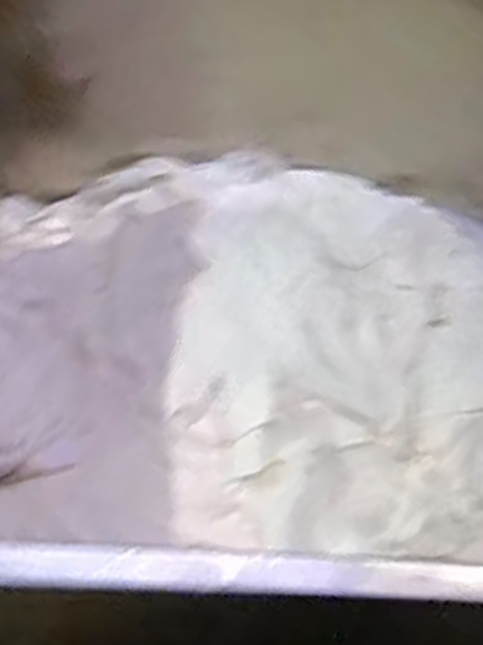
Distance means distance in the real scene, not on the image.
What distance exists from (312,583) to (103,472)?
527 mm

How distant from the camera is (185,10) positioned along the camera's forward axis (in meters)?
1.270

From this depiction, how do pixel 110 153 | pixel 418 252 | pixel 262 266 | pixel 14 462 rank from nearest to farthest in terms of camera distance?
pixel 14 462 < pixel 262 266 < pixel 418 252 < pixel 110 153

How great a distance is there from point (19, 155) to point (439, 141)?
0.691 meters

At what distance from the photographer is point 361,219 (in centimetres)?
124.7

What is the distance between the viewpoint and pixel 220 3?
4.125 feet

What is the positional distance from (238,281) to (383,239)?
0.275 meters

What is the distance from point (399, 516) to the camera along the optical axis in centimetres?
104.6

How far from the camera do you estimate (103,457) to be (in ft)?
3.315

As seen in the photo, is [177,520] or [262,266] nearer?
[177,520]

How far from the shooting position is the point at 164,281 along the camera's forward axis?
3.809 ft

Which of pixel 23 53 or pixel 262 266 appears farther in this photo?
pixel 23 53

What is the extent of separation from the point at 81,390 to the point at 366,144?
67.5 centimetres

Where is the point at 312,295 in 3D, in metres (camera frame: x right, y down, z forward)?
(0.098, -0.037, 1.143)

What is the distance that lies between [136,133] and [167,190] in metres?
0.194

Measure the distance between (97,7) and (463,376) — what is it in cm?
77.4

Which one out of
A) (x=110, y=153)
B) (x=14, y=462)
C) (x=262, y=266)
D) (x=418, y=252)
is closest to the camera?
(x=14, y=462)

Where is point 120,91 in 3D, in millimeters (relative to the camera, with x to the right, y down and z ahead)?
(-200, -378, 1362)

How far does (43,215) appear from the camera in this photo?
132.9cm

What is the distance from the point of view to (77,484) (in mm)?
994

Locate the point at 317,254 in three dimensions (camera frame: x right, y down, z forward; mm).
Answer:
(107, -97, 1178)

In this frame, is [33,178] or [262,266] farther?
[33,178]

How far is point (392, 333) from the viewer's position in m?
1.176
